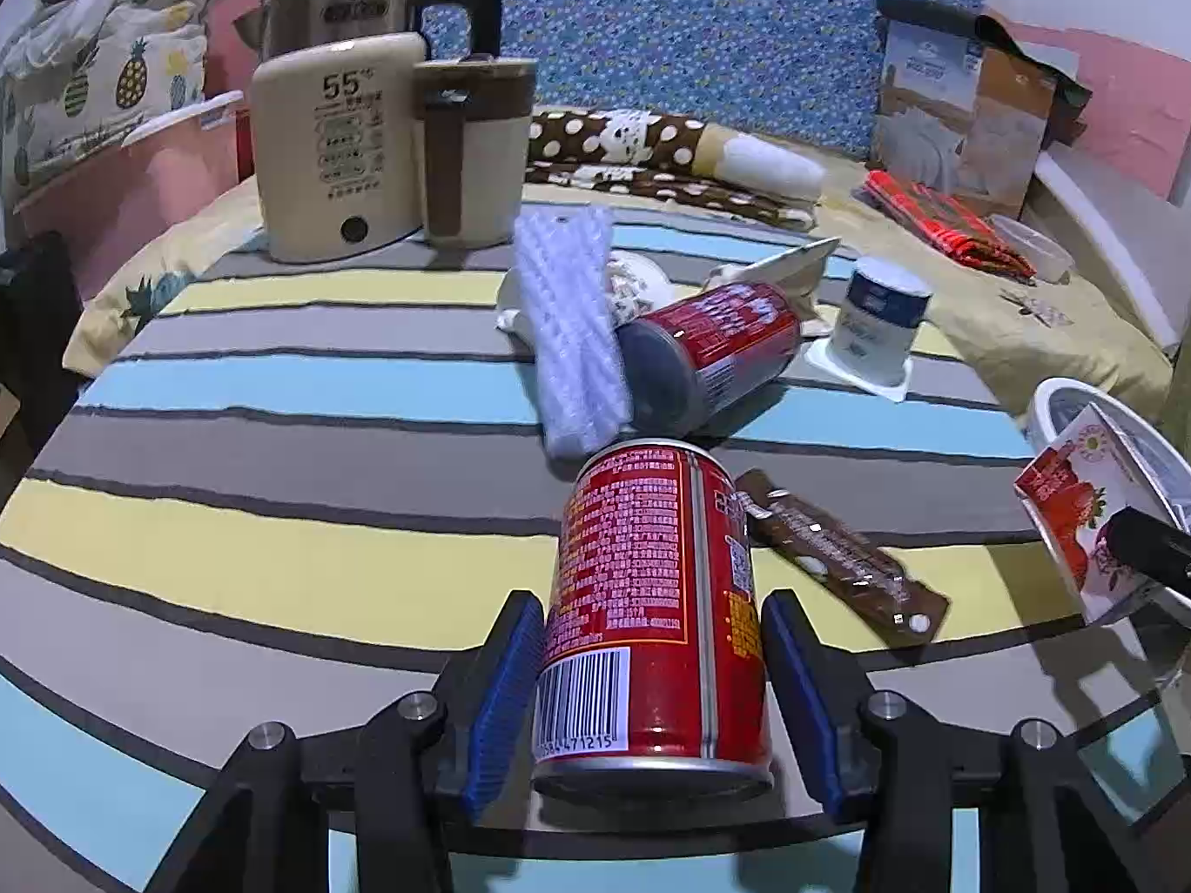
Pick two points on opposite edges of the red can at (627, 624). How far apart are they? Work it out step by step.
True size ≈ 4.5 cm
Endpoints: (546, 627), (758, 620)
Size in pixels = sqrt((758 - 546)^2 + (627 - 620)^2) = 212 px
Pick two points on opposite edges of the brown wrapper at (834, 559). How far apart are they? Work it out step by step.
True size ≈ 2.2 cm
Endpoints: (817, 583), (855, 532)
Size in pixels = sqrt((855 - 817)^2 + (583 - 532)^2) = 64 px
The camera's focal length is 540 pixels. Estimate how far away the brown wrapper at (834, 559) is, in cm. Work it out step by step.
Depth = focal length * true size / size in pixels = 540 * 2.2 / 64 = 18.6 cm
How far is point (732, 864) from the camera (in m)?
0.11
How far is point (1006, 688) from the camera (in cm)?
15.3
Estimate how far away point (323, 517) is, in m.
0.17
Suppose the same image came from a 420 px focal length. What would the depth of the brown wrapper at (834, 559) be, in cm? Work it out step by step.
Depth = focal length * true size / size in pixels = 420 * 2.2 / 64 = 14.4 cm
